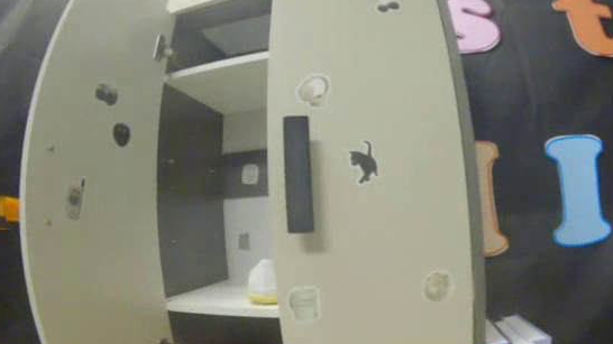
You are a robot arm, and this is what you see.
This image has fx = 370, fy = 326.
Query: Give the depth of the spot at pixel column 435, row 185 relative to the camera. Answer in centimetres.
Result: 41.7 cm
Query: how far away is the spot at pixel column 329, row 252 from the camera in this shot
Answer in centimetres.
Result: 39.7 cm
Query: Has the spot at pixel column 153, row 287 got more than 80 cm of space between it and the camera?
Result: no
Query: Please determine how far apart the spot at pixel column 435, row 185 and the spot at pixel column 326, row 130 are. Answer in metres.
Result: 0.152 m
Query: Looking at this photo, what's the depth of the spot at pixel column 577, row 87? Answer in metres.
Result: 0.731 m
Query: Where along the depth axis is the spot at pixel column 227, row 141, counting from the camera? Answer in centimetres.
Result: 84.9 cm
